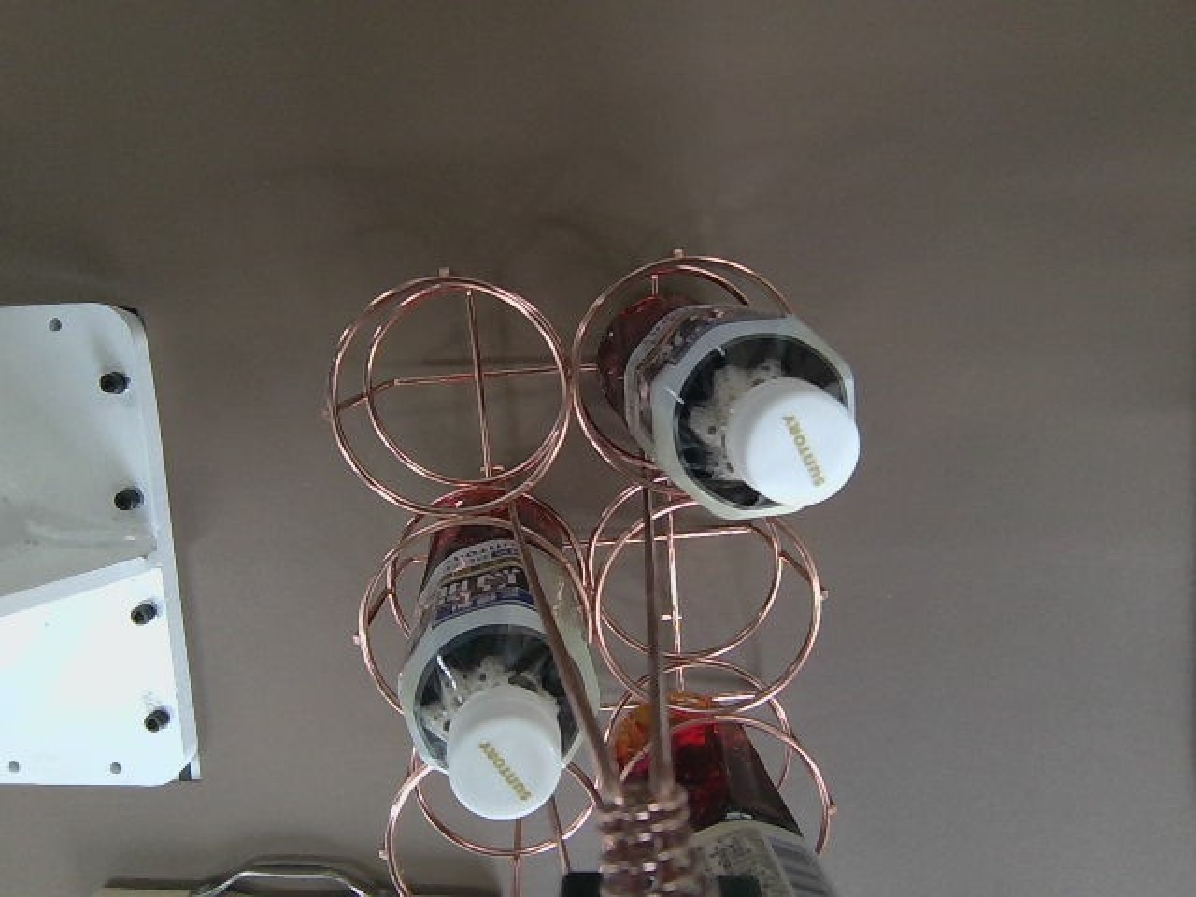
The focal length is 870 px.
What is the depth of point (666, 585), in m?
0.450
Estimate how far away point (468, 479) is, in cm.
44.8
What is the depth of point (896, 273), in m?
0.414
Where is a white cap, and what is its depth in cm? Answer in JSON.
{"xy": [505, 733], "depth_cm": 23.2}
